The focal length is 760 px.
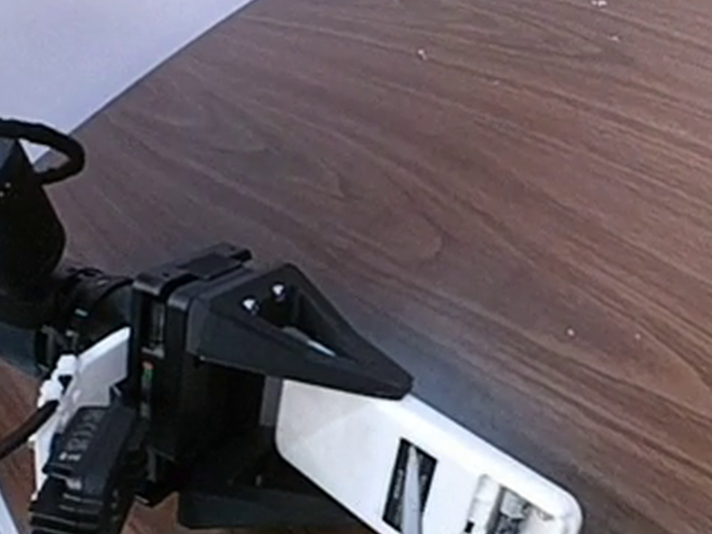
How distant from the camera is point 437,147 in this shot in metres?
0.464

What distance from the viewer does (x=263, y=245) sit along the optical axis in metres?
0.454

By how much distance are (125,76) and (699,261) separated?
608 millimetres

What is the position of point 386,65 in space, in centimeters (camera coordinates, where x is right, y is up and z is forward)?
(2.1, 15.1, 55.5)

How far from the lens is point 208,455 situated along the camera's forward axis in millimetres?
295

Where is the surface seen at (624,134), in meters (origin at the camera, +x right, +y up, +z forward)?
(0.154, 0.079, 0.416)

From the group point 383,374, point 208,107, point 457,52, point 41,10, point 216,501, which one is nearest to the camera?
point 383,374

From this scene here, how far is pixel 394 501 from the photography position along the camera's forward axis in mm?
262

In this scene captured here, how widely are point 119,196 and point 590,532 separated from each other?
0.429 metres

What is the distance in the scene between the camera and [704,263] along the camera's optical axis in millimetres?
336

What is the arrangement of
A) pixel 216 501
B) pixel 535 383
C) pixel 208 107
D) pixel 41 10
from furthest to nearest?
pixel 41 10 > pixel 208 107 > pixel 535 383 > pixel 216 501

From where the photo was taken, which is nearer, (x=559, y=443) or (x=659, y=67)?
(x=559, y=443)

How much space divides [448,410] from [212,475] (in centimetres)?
10.8

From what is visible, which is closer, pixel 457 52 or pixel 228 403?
pixel 228 403

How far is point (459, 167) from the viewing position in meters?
0.442

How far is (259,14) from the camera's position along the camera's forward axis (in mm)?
711

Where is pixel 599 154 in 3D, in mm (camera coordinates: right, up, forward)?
(137, 66, 411)

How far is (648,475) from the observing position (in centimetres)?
27.5

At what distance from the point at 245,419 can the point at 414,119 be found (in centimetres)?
26.3

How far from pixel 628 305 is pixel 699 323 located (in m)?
0.035

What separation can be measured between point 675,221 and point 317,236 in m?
0.202

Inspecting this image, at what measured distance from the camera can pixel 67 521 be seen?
20.2 centimetres

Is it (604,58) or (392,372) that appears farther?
(604,58)
